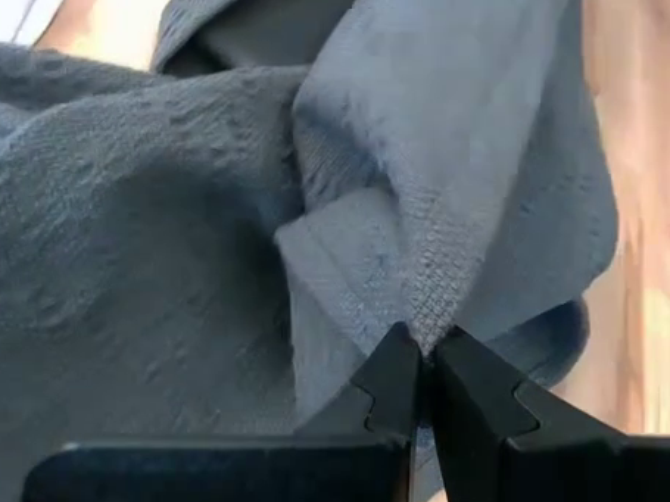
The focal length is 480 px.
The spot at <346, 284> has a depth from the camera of 12 centimeters.
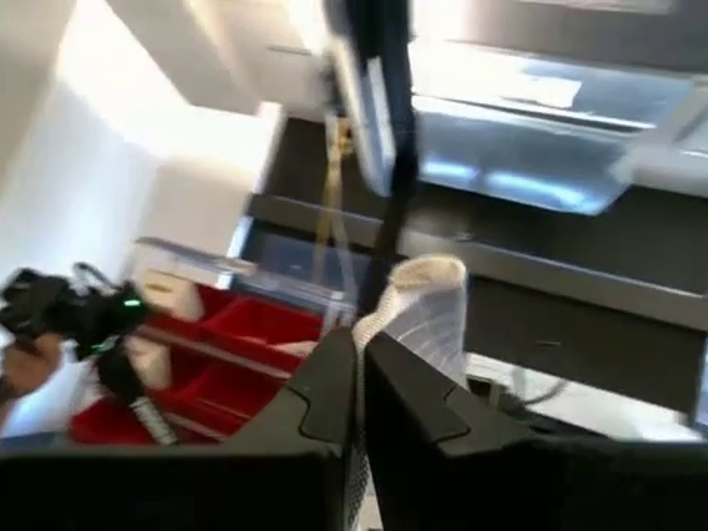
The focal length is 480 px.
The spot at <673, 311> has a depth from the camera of 254 centimeters.
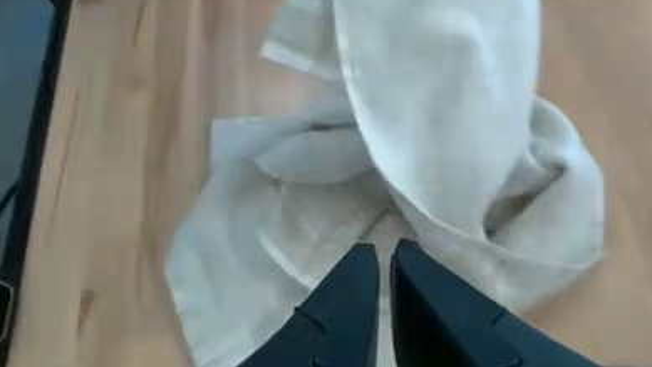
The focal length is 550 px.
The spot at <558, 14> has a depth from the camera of 45 centimeters.
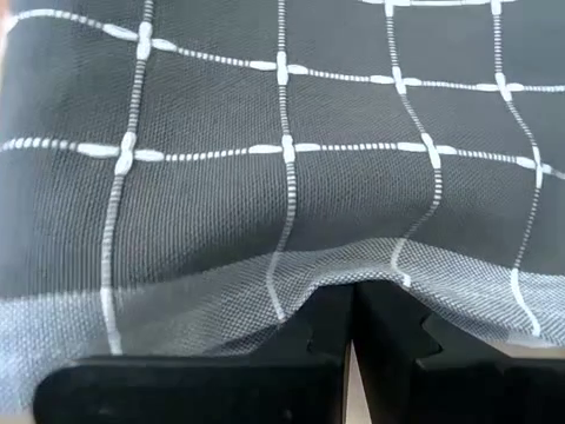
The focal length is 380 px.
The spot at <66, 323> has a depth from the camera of 9 centimeters.
